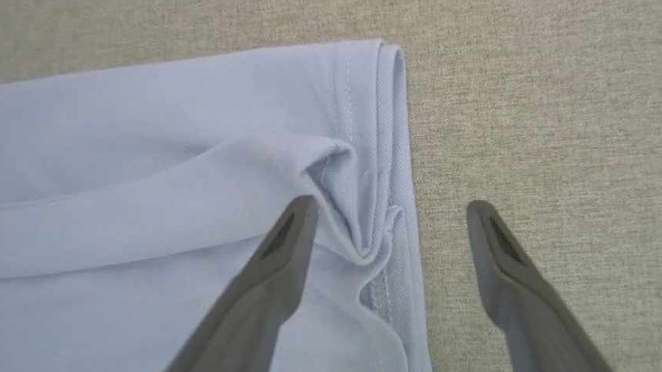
1. What's the range from the camera to the surface at 455,191?
5.5 inches
2. distance camera the surface at 260,215
5.8 inches
3. How far from the camera would you say the surface at 264,298 is?
3.1 inches
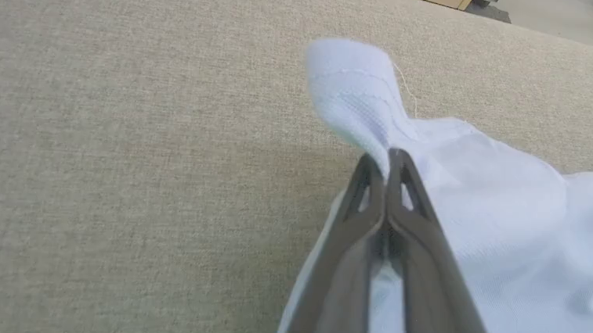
4. What's the range from the camera to the surface at 164,60?
8.5 inches
5. distance camera the surface at 175,107
8.1 inches
6. How far from the camera would you say the surface at 296,27 is?
9.9 inches
